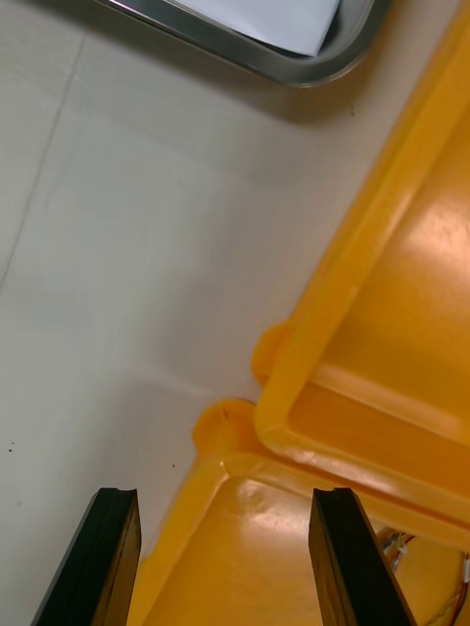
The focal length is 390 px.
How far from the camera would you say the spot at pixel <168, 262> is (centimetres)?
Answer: 22.6 centimetres
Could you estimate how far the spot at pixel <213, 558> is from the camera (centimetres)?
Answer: 29.6 centimetres
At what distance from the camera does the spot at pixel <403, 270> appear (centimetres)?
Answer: 23.7 centimetres
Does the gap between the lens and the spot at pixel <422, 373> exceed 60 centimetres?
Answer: no
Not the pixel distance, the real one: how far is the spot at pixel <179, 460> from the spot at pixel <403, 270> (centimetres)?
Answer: 19.3 centimetres
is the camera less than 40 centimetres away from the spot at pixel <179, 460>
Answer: yes
